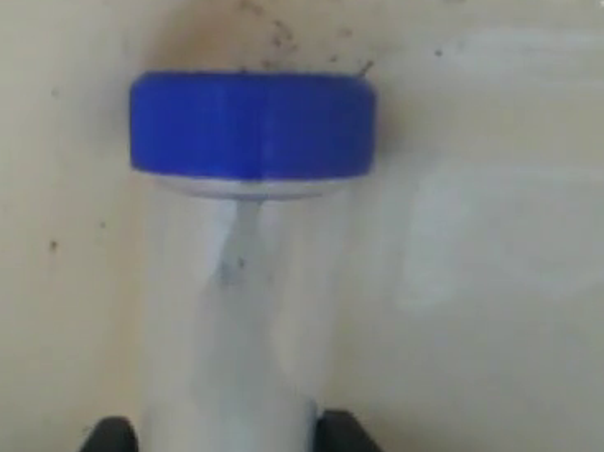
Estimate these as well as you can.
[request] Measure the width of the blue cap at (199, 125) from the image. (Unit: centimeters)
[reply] 1.2 cm
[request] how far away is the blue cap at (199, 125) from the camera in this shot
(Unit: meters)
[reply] 0.094 m
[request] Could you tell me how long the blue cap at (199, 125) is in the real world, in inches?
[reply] 1.2 in
